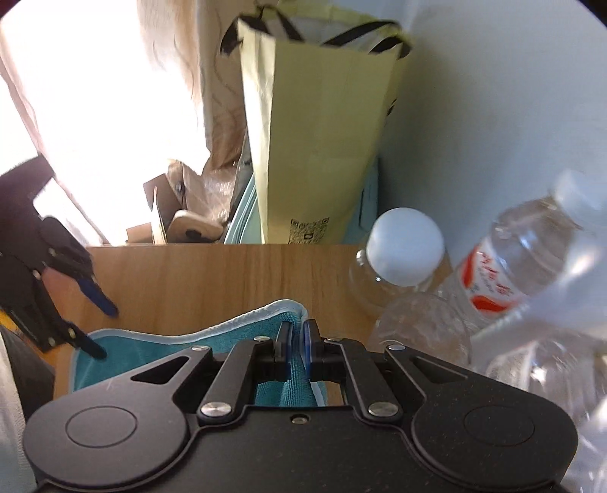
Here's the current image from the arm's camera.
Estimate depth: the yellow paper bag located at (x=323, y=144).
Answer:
25.5 cm
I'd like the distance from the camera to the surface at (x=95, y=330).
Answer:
25.1 cm
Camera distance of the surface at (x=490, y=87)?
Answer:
19.1 cm
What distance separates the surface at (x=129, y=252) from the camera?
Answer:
30.7 cm
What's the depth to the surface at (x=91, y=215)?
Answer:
76.8 cm
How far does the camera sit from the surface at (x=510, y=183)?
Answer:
20.4 cm
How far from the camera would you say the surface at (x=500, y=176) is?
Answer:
21.5 cm
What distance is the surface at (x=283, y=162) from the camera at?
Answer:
26.3 cm
